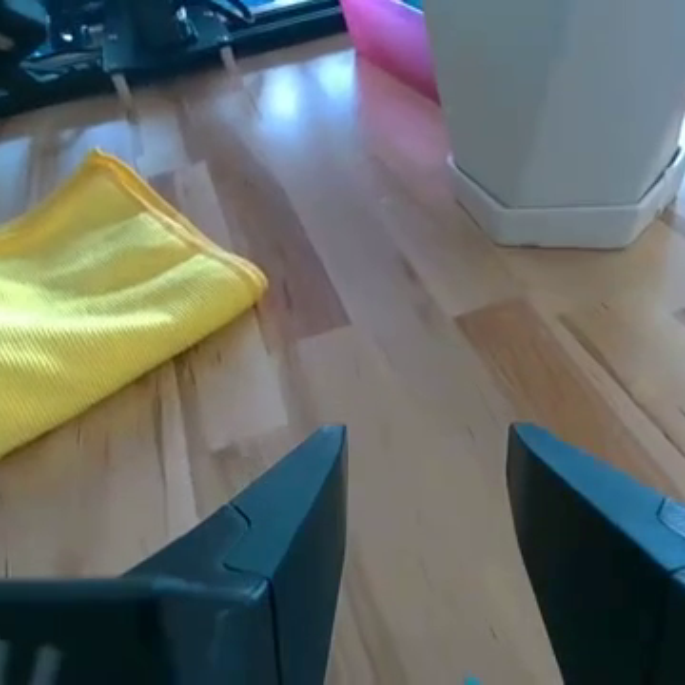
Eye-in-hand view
Relative to the gripper, the towel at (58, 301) is on the left.
Judging by eye, the towel is 0.322 meters from the camera.
